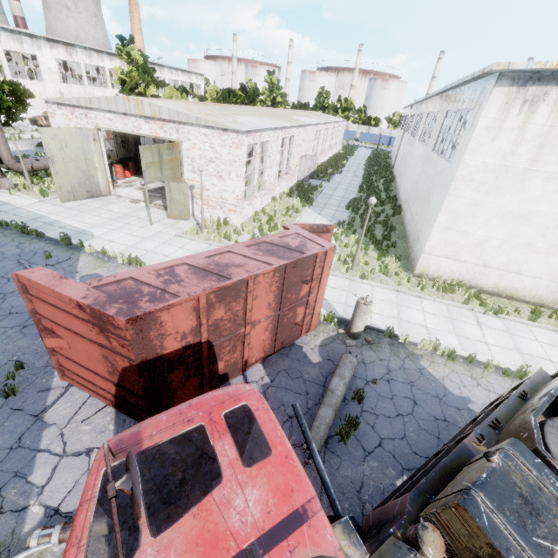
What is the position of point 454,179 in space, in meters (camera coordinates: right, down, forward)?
(6.93, -3.94, 11.01)

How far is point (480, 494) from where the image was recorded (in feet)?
9.67

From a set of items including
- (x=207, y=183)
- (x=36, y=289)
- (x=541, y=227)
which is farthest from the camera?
(x=207, y=183)

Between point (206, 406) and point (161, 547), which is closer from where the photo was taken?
point (161, 547)

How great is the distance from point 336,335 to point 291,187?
17333 mm

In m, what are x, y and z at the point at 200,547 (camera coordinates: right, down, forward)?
(-0.66, 2.26, 2.34)

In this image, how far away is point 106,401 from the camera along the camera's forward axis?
20.7ft

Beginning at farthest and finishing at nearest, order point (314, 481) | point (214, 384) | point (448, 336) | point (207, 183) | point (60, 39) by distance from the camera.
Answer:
1. point (60, 39)
2. point (207, 183)
3. point (448, 336)
4. point (214, 384)
5. point (314, 481)

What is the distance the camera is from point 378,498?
216 inches

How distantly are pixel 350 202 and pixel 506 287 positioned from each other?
12066mm

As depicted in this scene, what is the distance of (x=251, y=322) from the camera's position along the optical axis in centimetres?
684

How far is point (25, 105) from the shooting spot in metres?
18.1

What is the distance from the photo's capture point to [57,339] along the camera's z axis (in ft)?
18.9

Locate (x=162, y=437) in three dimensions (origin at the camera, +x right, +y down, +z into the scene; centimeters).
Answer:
(-121, 165, 291)

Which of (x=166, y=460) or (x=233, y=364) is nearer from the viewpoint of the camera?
(x=166, y=460)

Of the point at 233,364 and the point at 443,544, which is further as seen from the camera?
the point at 233,364

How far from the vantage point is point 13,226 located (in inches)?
506

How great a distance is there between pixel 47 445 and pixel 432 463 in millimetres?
7296

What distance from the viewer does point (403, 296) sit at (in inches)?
465

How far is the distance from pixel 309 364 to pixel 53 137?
57.8 feet

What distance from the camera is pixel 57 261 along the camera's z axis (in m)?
11.1

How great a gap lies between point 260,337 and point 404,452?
423 cm

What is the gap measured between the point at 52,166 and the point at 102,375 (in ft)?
50.0
